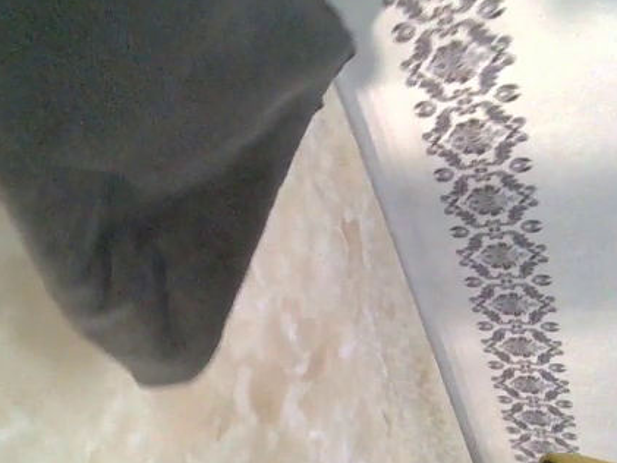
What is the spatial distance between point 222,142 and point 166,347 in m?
0.08

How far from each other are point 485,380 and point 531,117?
0.31 meters

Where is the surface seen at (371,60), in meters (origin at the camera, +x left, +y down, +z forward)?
(-0.043, -0.121, 0.428)

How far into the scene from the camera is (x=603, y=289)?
50.1 cm

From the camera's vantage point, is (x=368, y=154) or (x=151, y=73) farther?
(x=368, y=154)

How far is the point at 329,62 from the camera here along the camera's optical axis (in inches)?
11.36

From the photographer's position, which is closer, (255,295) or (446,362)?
(255,295)

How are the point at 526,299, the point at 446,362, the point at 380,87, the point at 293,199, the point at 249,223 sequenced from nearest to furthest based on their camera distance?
the point at 249,223
the point at 293,199
the point at 380,87
the point at 526,299
the point at 446,362

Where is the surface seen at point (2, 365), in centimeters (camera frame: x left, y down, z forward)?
(10.1, 4.4, 17.8)

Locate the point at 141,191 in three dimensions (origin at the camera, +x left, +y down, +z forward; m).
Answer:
(0.055, -0.013, 0.186)

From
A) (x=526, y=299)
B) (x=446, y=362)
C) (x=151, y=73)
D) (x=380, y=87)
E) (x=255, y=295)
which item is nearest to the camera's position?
(x=151, y=73)

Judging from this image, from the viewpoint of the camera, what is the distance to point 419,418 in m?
0.53

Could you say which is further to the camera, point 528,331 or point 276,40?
point 528,331

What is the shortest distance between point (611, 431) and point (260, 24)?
578 millimetres

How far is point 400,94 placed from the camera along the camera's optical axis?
43.9 cm

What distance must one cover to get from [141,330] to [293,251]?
6.79 inches

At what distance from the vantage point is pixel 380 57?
42.4 centimetres

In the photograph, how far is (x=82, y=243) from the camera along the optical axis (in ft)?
0.55

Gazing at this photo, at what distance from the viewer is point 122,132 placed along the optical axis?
0.17 m

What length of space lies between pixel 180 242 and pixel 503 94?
0.30 m

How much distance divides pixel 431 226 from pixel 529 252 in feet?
0.27

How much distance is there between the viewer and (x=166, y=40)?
191mm

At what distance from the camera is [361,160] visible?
443mm
